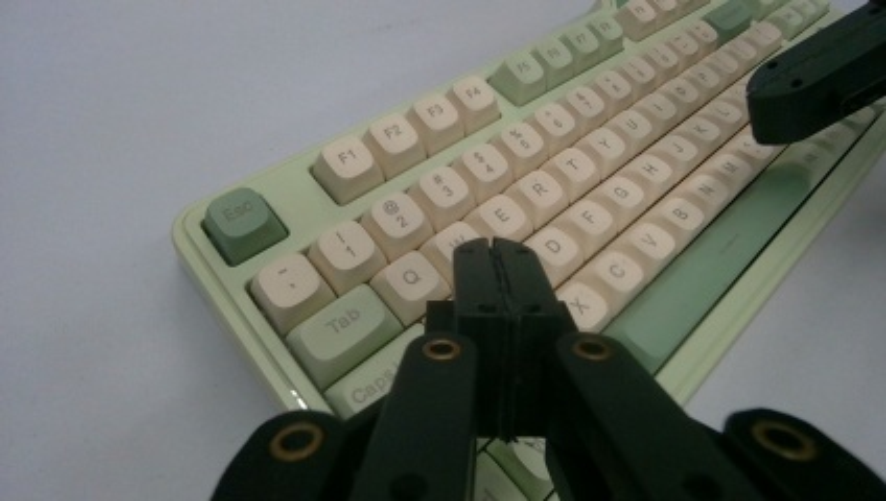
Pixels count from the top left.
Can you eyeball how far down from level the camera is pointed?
56°
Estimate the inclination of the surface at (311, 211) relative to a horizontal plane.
3°
